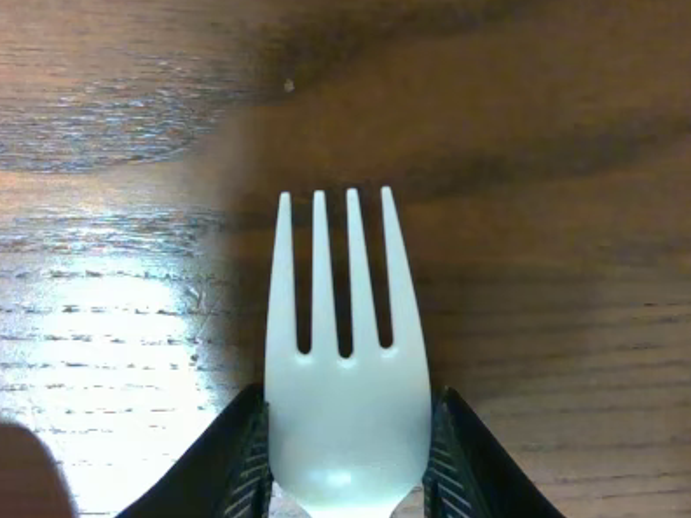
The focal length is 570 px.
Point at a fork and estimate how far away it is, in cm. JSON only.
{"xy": [348, 402], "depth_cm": 9.0}
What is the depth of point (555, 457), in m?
0.100
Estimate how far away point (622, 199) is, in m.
0.089
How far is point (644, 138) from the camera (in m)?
0.087
